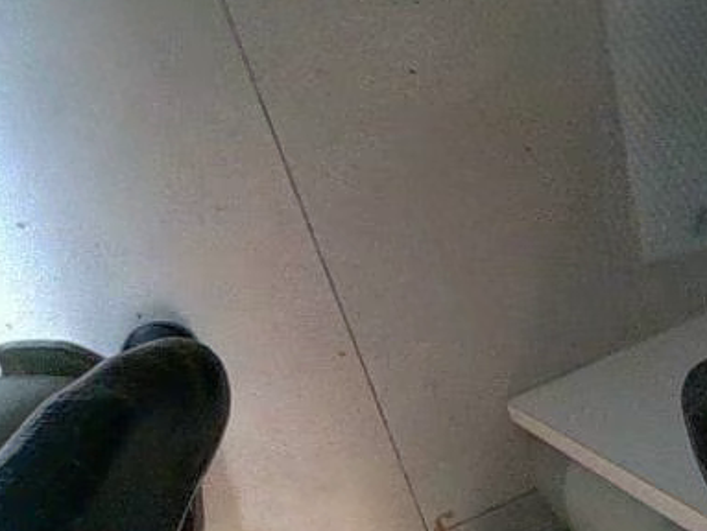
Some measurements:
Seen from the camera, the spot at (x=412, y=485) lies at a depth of 64.0 centimeters.
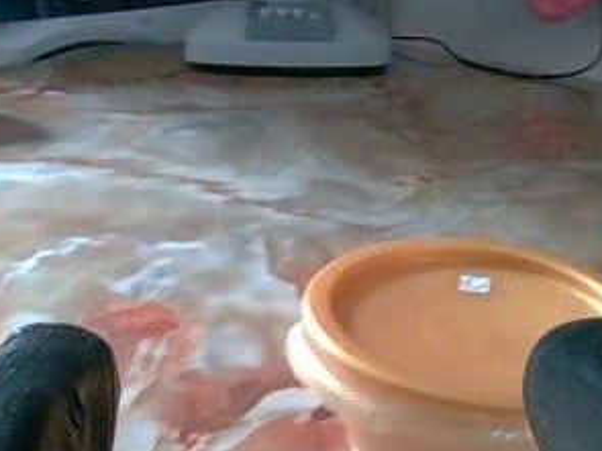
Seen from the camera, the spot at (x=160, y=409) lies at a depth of 32.9 centimeters.
